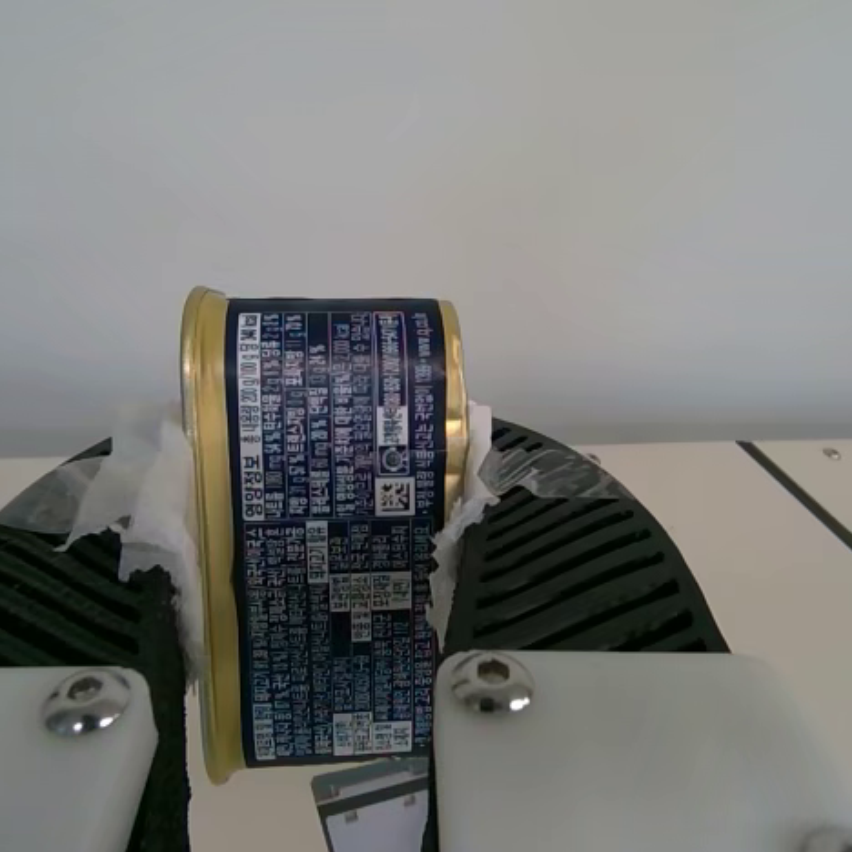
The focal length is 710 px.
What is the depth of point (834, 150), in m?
0.486
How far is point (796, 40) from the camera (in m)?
0.430
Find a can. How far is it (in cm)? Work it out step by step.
Location: (326, 405)
Edge pixels: (318, 299), (345, 759)
Size in pixels = sqrt((345 - 318)^2 + (759 - 299)^2) = 461 px
Real size ≈ 7.8 cm
Depth = focal length * real size / size in pixels = 710 * 7.8 / 461 = 12.0 cm
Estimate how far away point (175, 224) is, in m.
0.391
